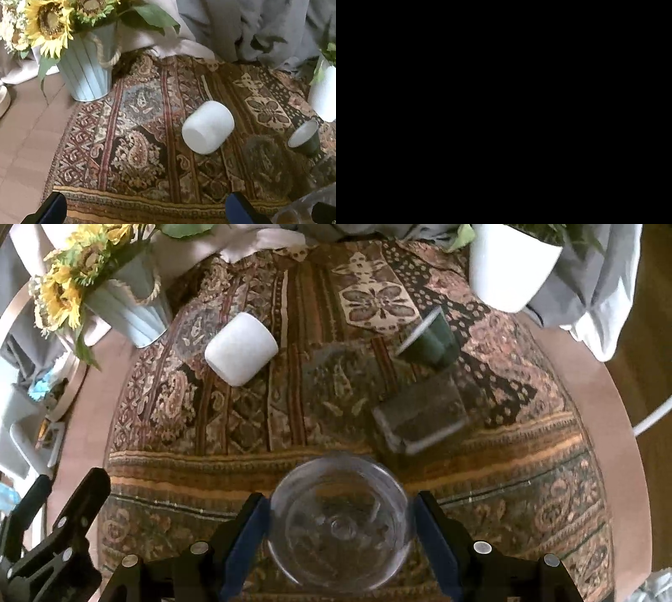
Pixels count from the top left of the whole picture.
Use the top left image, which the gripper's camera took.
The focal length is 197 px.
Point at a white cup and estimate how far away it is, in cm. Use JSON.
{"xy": [208, 131], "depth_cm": 27.4}
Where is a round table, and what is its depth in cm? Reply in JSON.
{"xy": [20, 144], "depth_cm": 32.9}
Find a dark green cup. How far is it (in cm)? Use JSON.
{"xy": [305, 136], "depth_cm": 26.9}
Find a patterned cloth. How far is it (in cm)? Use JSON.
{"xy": [148, 176], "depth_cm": 28.0}
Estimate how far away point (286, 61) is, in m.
0.414
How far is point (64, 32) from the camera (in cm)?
22.3
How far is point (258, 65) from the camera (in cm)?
47.2
